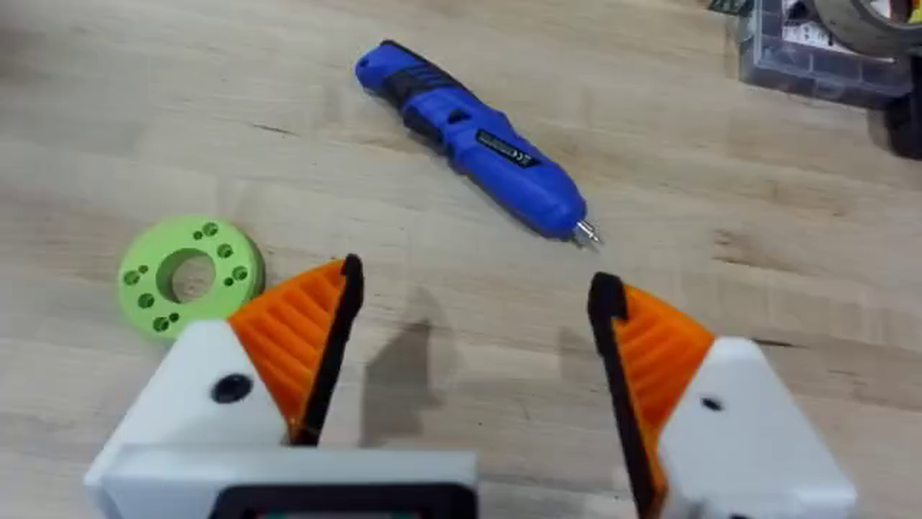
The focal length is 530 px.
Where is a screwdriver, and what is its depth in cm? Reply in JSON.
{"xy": [476, 137], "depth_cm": 37.3}
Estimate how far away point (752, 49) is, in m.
0.44
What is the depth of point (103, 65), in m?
0.41
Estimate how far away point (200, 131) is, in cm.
40.0
